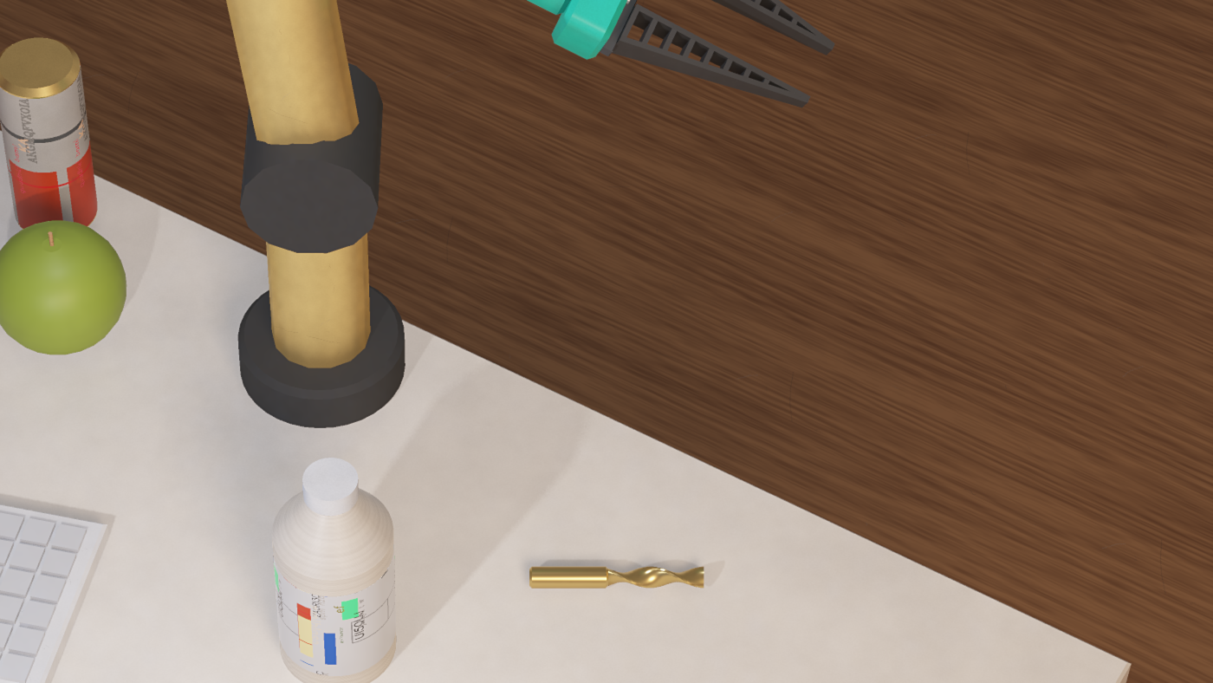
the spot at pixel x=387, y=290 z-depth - 310 centimetres.
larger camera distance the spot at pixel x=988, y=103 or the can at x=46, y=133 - The spot at pixel x=988, y=103.
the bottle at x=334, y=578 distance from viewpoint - 171 centimetres.
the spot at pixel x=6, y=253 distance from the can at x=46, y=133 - 8 centimetres.
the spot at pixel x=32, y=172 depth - 196 centimetres.
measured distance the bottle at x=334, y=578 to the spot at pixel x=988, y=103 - 174 centimetres.
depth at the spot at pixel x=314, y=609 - 173 centimetres.
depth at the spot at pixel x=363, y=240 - 184 centimetres.
